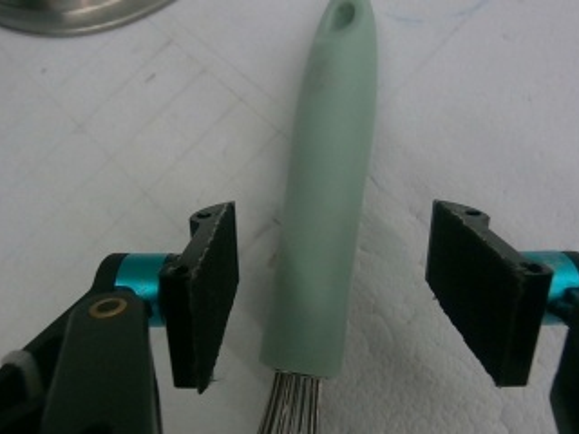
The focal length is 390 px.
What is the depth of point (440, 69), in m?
0.14
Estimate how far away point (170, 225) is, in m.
0.13
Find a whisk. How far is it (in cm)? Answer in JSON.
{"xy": [321, 208], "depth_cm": 11.4}
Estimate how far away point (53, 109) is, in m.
0.15
